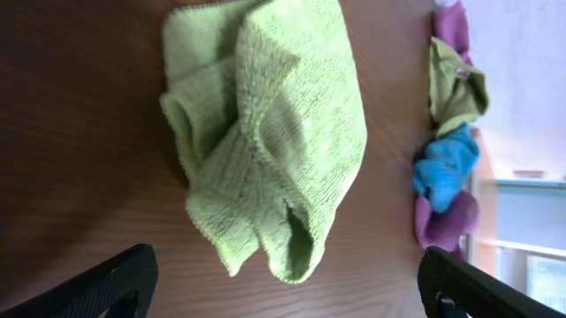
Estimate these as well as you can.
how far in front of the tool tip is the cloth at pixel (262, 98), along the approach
3.4 centimetres
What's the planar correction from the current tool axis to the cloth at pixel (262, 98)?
left: 0.8 centimetres and up: 4.6 centimetres
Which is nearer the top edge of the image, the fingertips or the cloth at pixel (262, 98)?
the cloth at pixel (262, 98)
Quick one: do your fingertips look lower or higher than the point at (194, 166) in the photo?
lower
